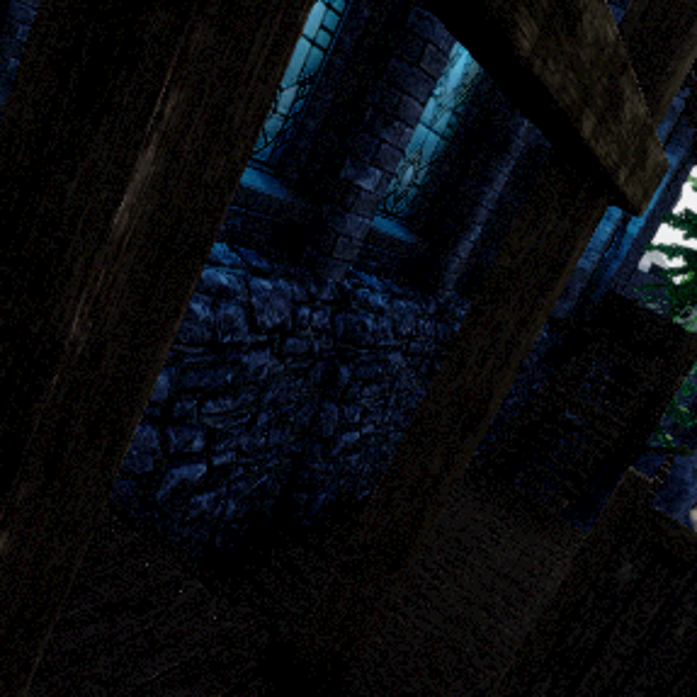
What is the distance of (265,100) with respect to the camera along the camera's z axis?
4.92 ft

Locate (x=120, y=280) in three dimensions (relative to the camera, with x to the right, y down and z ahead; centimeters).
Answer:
(-39, -11, 143)

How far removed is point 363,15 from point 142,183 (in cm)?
633

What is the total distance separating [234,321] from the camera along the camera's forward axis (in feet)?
22.1

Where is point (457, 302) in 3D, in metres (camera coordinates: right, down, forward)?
(1.73, -0.68, 11.92)

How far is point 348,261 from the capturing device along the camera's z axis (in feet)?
26.7

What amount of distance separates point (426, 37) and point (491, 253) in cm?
526

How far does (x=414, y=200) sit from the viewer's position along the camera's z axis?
9.80 meters

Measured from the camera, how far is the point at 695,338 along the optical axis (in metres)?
16.3

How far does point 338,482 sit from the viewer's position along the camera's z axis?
9888mm

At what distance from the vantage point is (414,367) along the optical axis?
10.9 metres

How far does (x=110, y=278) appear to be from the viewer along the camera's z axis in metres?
1.41

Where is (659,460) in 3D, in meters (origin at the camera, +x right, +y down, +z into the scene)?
(8.31, 2.97, 19.66)

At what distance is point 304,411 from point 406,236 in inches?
103

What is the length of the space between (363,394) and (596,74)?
277 inches

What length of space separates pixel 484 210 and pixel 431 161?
3.93 ft

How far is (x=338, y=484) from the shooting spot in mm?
9900

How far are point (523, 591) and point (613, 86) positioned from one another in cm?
861
